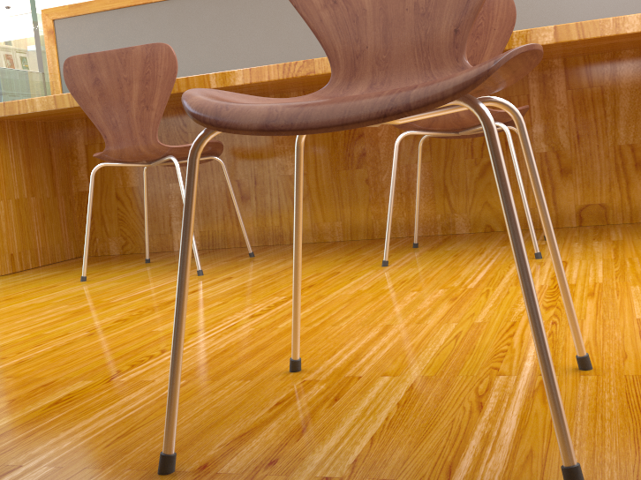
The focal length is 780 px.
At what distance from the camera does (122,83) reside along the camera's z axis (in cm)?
232

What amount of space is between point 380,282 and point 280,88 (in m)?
1.05

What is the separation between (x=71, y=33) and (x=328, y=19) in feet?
8.02

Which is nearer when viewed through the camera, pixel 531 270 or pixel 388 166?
pixel 531 270

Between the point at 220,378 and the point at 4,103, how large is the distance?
6.42ft

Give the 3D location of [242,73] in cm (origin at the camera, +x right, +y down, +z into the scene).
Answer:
(-24, -52, 242)

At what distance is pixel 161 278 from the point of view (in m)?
2.34

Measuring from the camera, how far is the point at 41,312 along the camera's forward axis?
194cm

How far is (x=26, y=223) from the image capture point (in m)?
2.97

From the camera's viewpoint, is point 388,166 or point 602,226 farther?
point 388,166

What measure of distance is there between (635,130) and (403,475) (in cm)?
204

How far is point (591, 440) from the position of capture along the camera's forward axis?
78 cm

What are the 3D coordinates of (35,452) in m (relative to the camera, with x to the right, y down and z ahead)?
(-0.33, 0.25, 0.93)

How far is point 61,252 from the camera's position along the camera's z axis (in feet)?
10.3

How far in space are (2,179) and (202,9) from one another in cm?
97

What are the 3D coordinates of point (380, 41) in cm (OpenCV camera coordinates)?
(8, -26, 101)

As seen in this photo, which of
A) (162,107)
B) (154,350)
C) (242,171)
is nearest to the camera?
(154,350)

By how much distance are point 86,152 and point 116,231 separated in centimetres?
34

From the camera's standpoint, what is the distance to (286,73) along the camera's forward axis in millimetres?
2372

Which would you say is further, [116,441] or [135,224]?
[135,224]

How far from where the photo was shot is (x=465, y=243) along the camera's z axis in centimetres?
242

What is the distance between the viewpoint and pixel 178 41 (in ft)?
9.95

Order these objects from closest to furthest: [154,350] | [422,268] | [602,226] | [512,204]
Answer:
[512,204] → [154,350] → [422,268] → [602,226]
